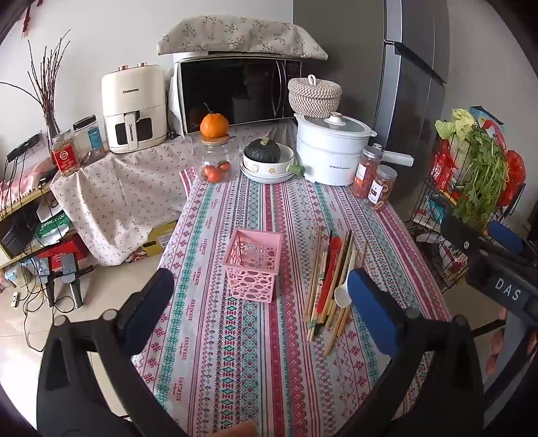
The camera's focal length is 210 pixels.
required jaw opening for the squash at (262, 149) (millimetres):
99
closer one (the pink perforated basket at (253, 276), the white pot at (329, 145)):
pink perforated basket
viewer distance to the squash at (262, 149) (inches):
22.0
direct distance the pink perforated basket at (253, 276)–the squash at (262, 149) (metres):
0.385
